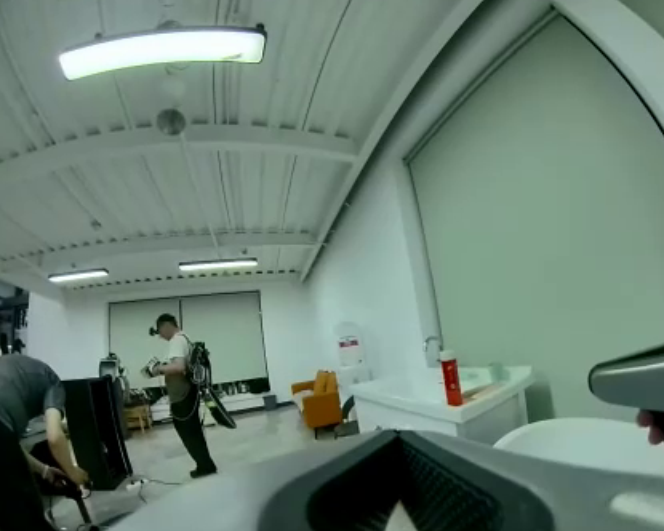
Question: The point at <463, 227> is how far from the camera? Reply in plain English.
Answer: About 1.33m.

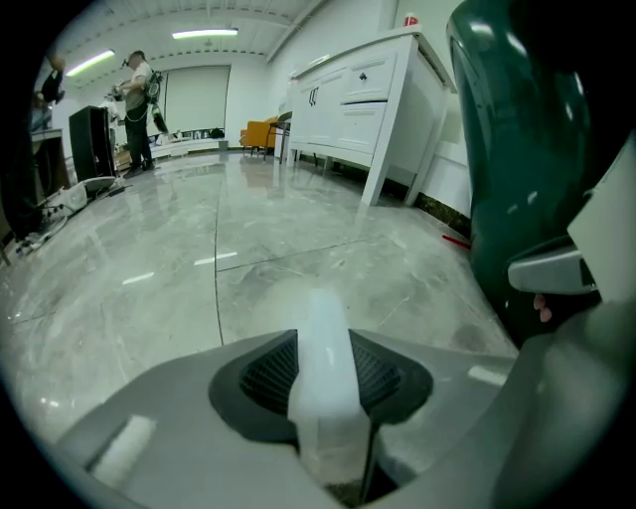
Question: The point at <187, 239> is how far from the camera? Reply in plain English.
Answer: About 0.24m.

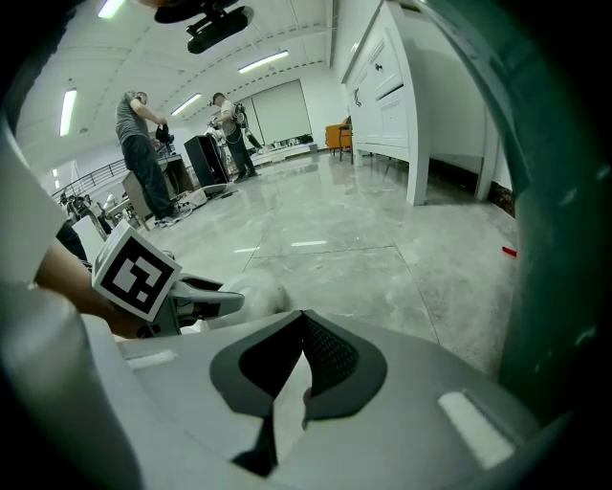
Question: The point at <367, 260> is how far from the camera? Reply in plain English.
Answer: About 0.31m.

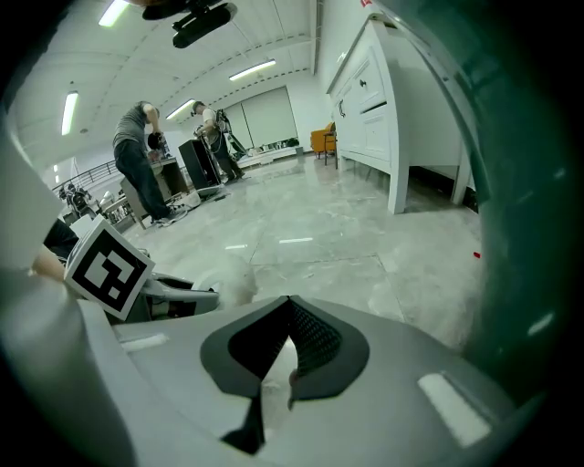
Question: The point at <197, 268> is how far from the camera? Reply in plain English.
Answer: About 0.47m.

